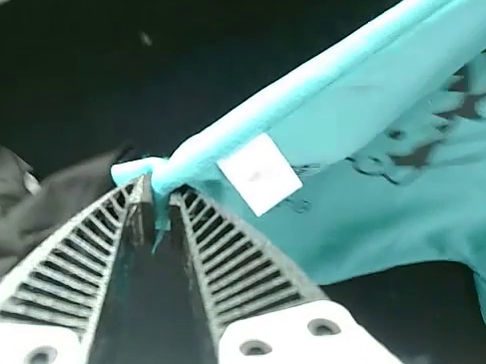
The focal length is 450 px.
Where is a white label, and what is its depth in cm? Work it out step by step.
Location: (257, 174)
Opposite edges: (241, 148), (280, 202)
Apparent size = √((280 - 241)² + (202 - 148)²) = 67 px
True size ≈ 1.9 cm
Depth = focal length · true size / apparent size = 450 · 1.9 / 67 = 12.8 cm
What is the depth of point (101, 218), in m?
0.114
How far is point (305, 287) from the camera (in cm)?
8.9
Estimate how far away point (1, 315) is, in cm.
8.1
